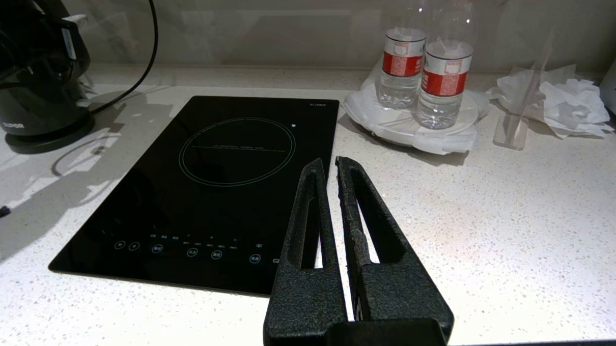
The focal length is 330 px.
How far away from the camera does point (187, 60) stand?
2.304 ft

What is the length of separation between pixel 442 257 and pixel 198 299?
0.874 feet

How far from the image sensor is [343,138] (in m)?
0.540

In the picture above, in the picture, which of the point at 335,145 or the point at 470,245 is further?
the point at 335,145

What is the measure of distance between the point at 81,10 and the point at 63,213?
0.460 meters

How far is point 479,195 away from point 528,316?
0.546ft

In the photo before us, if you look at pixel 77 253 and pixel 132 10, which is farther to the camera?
pixel 132 10

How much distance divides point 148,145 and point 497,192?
53.9cm

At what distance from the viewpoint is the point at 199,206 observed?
42.8 cm

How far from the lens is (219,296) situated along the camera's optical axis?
0.335 metres

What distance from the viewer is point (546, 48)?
0.590 meters

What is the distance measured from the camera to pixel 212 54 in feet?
2.254

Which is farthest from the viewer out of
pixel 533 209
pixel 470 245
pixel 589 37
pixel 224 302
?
pixel 589 37

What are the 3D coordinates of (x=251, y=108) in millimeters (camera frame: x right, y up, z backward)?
(-107, 122, -619)

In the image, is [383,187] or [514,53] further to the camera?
[514,53]

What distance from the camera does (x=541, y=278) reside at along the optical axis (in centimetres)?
33.7

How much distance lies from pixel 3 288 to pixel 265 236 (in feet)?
0.940

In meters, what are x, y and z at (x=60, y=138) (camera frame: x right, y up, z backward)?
(-0.419, 0.058, -0.548)

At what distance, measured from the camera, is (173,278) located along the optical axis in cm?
34.8

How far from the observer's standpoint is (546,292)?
0.326 m

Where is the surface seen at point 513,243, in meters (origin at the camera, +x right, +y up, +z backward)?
(0.237, -0.082, -0.372)

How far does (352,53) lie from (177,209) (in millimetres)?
444

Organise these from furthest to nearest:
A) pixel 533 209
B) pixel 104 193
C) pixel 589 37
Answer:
1. pixel 589 37
2. pixel 104 193
3. pixel 533 209
